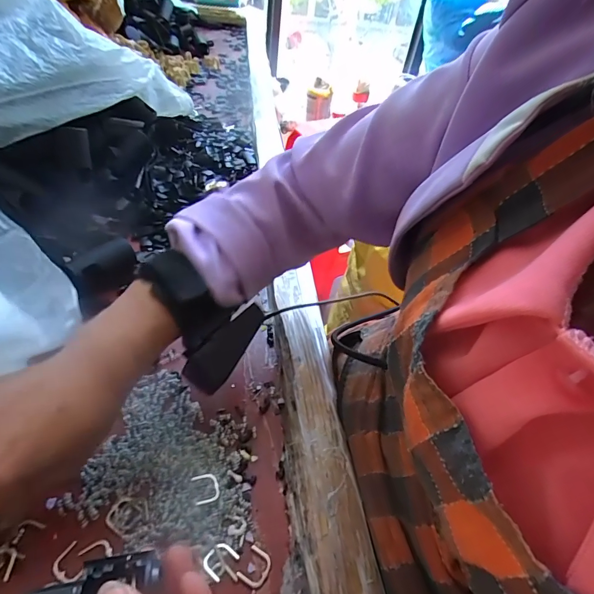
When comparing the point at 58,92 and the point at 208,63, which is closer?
the point at 58,92

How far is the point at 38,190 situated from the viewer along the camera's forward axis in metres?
0.407

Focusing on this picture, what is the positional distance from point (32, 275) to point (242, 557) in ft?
0.771

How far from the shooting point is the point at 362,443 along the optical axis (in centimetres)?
26.1

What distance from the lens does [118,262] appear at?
1.260 ft

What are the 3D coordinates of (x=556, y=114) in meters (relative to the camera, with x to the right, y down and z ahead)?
(0.098, -0.069, 0.147)

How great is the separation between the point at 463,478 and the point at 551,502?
0.028 m

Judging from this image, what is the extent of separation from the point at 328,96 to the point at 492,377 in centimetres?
196.3

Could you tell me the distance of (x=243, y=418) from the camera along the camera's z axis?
0.995 ft

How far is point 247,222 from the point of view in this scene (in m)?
0.263

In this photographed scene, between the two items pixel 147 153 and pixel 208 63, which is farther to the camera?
pixel 208 63

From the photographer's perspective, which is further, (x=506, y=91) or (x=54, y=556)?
(x=54, y=556)

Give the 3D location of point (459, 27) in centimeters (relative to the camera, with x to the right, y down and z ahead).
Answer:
(63.6, -105.8, 153.2)

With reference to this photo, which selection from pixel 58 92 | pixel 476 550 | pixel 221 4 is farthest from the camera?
pixel 221 4

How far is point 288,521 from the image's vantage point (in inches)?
10.08

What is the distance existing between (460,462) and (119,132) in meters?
0.556

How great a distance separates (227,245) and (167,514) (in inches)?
6.82

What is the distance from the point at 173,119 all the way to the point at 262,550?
53.5cm

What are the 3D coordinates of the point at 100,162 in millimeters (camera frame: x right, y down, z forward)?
(-232, -159, 461)

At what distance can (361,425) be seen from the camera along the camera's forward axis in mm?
266

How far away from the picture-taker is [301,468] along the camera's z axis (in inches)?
10.63

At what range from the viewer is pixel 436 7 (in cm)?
158.2

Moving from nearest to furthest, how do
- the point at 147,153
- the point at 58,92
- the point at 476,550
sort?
the point at 476,550, the point at 58,92, the point at 147,153
